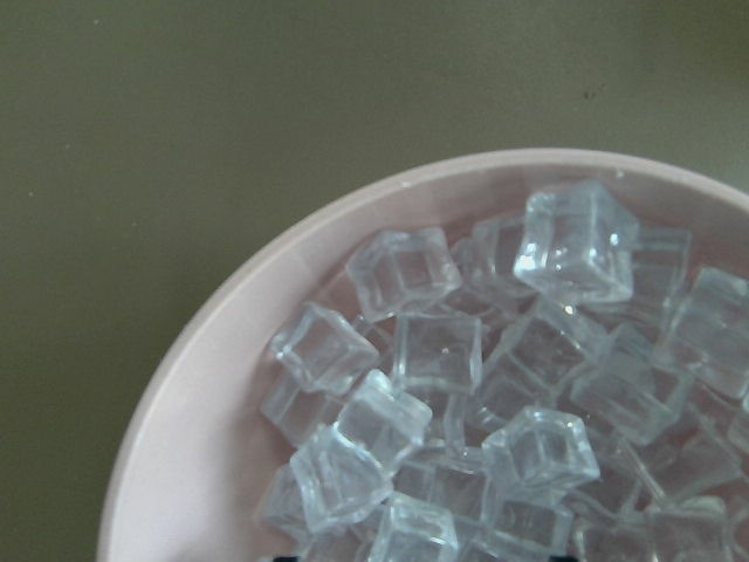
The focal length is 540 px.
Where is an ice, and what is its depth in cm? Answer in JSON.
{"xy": [318, 345], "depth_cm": 16.7}
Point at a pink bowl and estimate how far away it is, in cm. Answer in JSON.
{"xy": [201, 453], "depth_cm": 15.6}
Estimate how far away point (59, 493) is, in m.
0.223
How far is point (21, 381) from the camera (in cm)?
22.4
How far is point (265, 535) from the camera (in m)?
0.180
